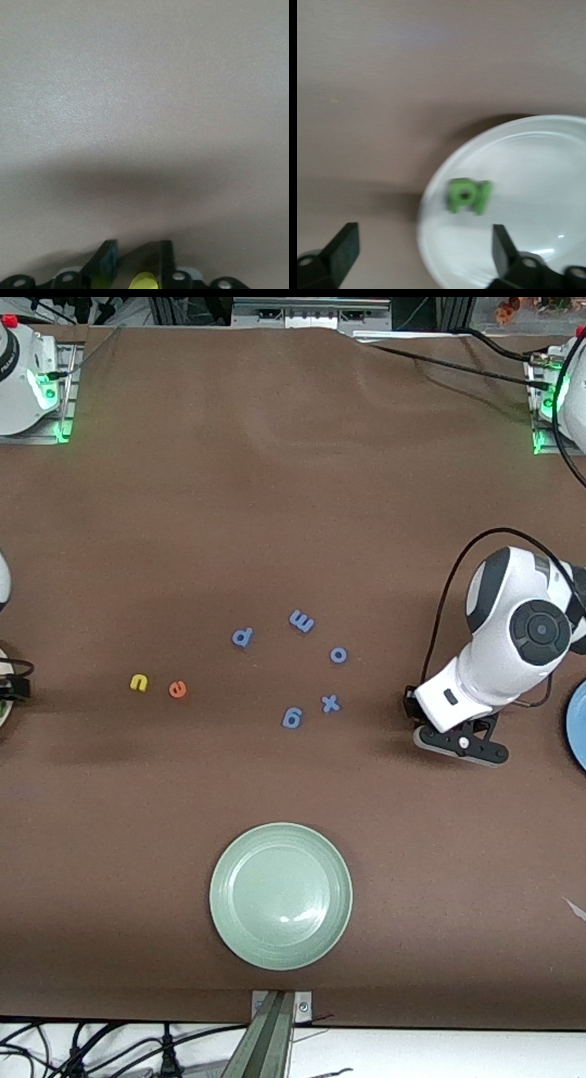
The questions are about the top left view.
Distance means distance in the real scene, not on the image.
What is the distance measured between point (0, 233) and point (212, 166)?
128 millimetres

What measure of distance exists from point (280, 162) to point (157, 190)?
8.4cm

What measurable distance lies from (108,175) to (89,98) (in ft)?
0.149

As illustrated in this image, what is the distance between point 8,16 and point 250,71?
0.143 metres

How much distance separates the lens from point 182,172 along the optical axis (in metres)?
0.161

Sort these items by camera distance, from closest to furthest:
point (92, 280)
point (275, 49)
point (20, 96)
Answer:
point (92, 280)
point (20, 96)
point (275, 49)

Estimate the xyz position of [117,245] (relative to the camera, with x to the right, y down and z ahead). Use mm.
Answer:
(-16, 60, 156)

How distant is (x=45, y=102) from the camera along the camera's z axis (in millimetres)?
149

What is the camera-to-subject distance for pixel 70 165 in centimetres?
15.1

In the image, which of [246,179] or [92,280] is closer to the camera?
[92,280]

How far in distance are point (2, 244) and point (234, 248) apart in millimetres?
139

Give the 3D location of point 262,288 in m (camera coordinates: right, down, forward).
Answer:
(0.079, 0.096, 0.170)

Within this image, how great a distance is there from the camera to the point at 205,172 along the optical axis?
16.3 cm

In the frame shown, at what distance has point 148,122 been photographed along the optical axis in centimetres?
15.8

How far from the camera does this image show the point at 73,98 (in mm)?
151

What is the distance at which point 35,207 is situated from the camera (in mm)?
149

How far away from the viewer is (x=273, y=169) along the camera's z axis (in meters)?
0.169

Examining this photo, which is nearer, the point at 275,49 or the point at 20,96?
the point at 20,96

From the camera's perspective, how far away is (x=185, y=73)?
0.526 ft

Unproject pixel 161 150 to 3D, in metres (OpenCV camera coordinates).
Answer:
(0.011, 0.004, 0.159)

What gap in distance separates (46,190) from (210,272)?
113 millimetres

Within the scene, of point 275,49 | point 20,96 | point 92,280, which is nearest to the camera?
point 92,280
